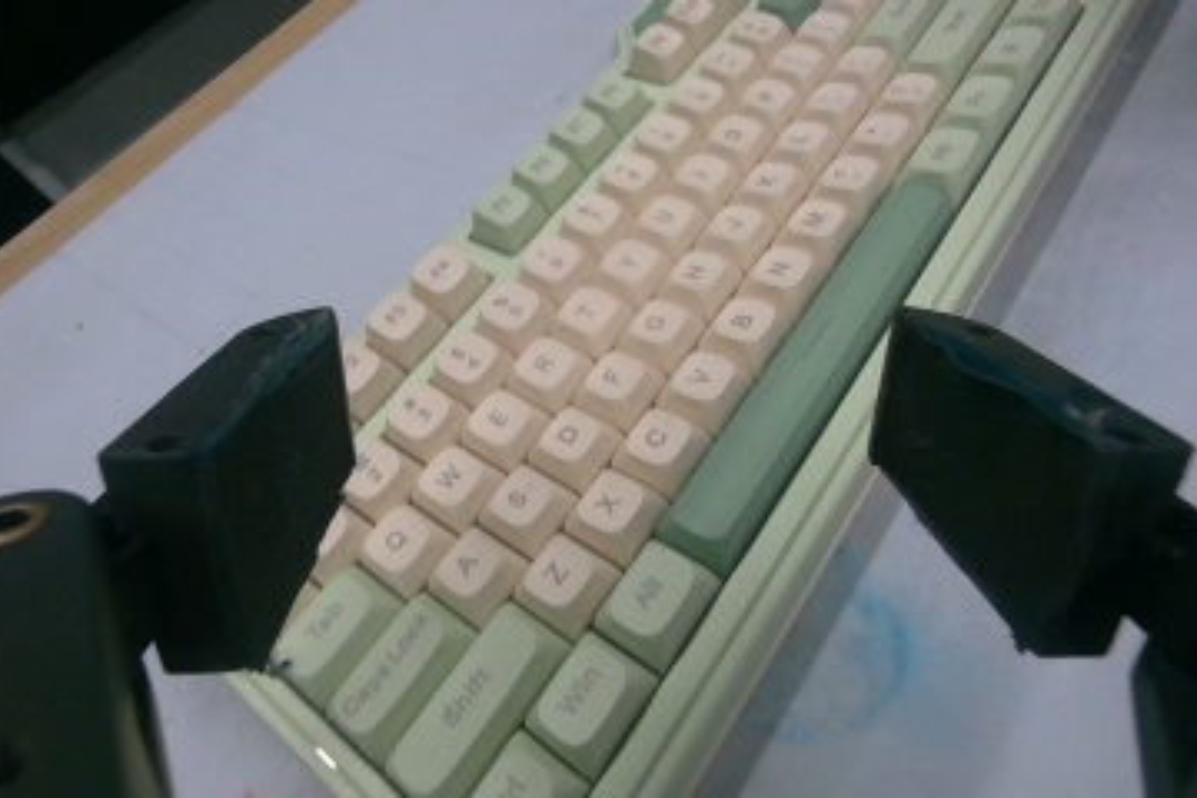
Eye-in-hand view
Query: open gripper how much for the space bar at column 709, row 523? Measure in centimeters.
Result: 1.7 cm
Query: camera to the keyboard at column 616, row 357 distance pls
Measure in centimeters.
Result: 18.0 cm
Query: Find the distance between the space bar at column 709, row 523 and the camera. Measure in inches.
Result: 5.9 in
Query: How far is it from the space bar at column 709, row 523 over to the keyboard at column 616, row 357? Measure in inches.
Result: 2.0 in
